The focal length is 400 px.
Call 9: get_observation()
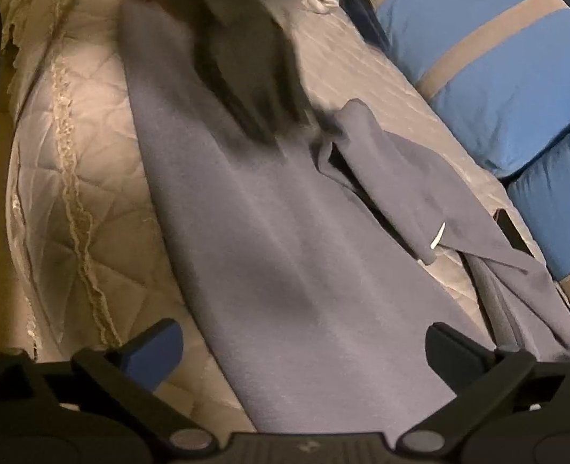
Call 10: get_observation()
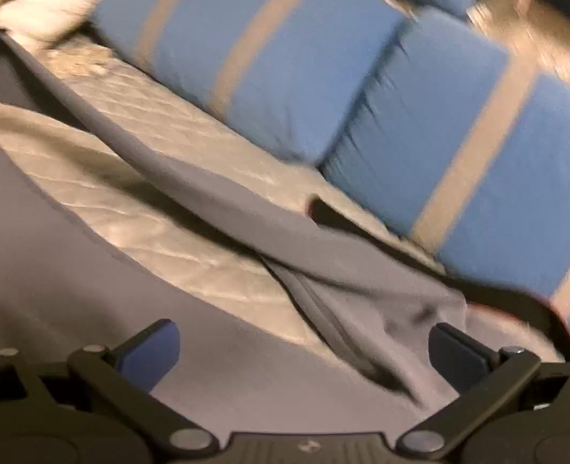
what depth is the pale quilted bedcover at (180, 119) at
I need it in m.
~0.620 meters.
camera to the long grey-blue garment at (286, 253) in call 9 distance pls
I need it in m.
~0.244 meters.
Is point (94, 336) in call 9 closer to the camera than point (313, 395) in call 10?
Yes.
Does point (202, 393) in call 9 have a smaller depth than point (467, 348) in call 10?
No.
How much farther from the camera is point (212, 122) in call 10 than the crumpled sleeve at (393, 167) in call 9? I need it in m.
0.292 meters.
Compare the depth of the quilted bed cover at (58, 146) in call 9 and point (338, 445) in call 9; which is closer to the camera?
Point (338, 445) in call 9.
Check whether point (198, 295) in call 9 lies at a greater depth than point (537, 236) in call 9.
No.
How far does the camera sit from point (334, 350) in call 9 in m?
~0.216 meters.
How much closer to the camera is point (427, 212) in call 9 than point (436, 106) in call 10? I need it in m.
0.158 meters.
